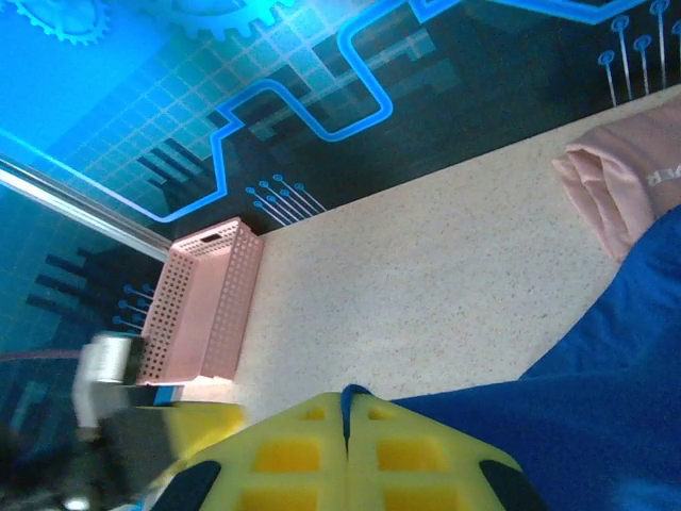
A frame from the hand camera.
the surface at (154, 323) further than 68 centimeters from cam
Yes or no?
Yes
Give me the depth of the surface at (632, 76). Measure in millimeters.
I'd estimate 523 millimeters.
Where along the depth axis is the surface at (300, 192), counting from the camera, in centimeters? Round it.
Roughly 79 centimeters.
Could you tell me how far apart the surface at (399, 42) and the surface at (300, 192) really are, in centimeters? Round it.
I'd say 34 centimeters.
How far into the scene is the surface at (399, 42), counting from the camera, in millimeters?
Maybe 515 millimeters.
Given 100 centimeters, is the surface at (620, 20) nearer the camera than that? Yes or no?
Yes
